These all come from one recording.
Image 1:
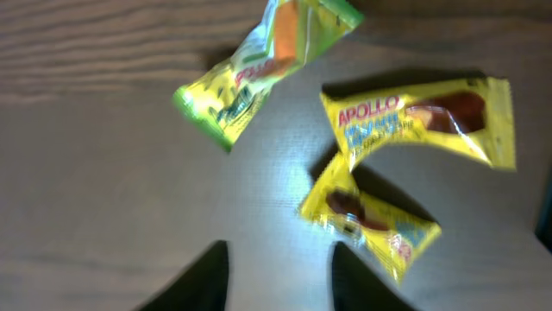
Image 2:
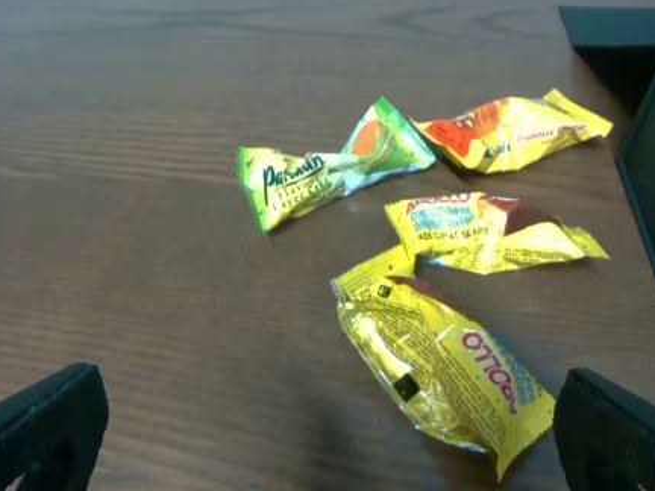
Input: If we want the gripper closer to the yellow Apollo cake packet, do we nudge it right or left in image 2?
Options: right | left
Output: right
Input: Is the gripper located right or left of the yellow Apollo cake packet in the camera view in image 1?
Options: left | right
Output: left
